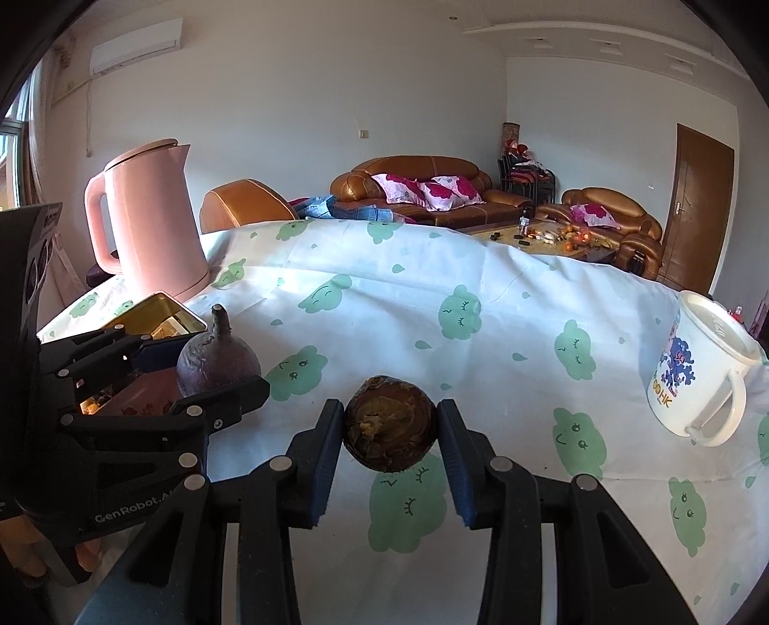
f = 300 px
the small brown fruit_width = 1.4 inches.
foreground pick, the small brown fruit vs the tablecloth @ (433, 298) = The small brown fruit.
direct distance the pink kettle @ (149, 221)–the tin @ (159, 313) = 4.8 inches.
